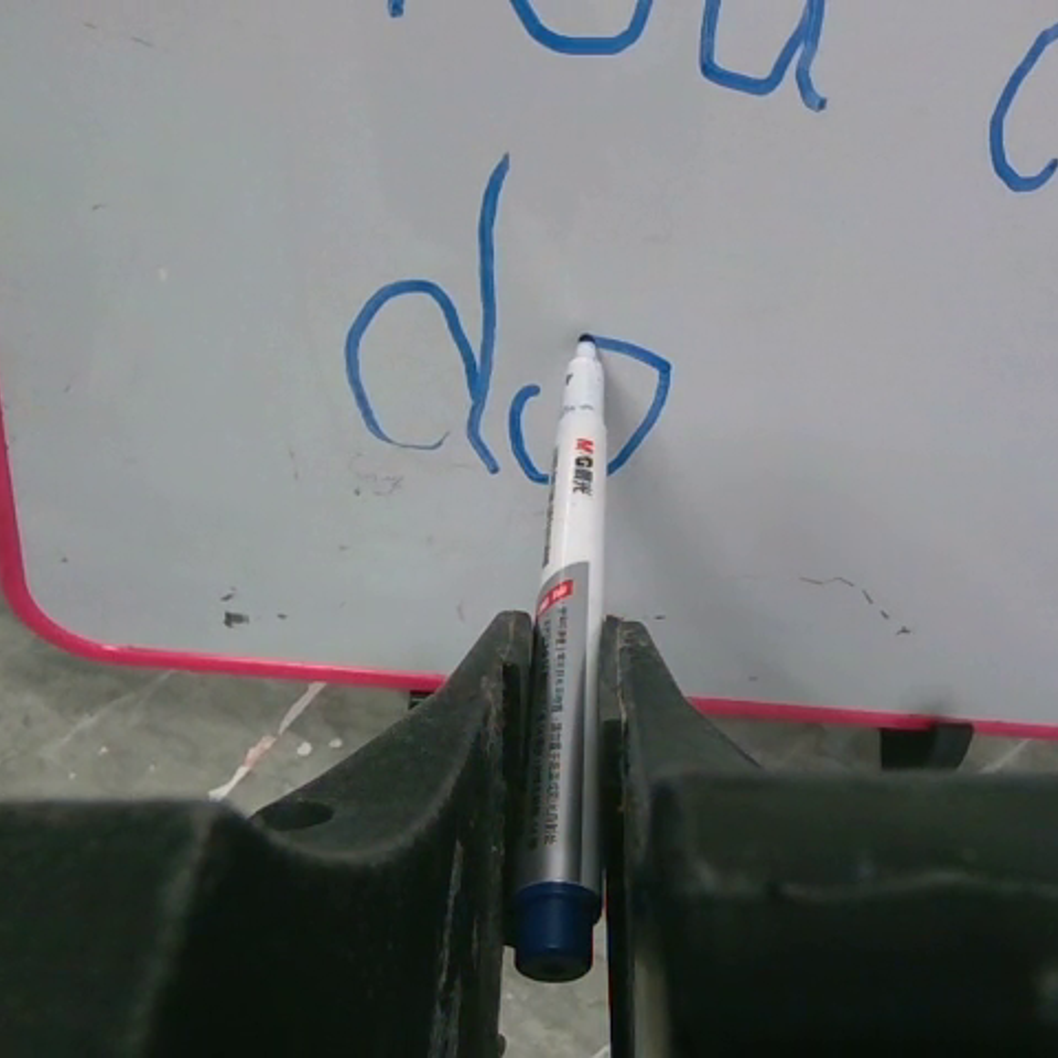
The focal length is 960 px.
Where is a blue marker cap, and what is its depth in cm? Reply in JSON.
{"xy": [558, 909], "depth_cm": 10.3}
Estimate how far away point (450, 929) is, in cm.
7.4
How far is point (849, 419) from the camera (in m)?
0.227
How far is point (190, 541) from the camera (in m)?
0.226
